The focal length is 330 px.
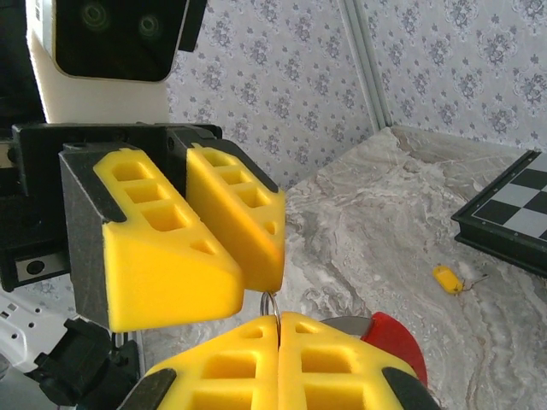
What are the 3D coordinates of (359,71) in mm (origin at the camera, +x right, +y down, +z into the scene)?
(209, -331, 820)

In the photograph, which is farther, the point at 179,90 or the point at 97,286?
the point at 179,90

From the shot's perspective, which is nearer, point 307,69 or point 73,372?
point 73,372

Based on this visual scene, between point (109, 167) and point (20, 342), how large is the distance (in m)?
0.41

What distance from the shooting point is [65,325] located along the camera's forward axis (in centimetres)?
41.1

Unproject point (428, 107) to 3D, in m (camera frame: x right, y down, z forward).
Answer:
(0.342, -0.219, 0.738)

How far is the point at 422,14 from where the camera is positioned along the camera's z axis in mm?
621

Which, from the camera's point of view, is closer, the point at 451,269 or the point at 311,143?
the point at 451,269

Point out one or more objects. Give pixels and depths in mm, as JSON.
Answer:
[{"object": "key", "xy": [446, 278], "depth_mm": 427}]

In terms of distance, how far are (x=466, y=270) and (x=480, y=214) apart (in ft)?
0.25

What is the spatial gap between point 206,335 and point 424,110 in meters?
0.66

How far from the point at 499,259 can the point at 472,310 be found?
8.6cm

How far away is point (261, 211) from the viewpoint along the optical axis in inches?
4.48

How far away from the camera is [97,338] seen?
0.43 metres

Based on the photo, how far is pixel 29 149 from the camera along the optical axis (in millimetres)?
110

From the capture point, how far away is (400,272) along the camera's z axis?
18.51 inches

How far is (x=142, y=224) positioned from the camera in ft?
0.29

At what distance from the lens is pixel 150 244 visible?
0.08 m
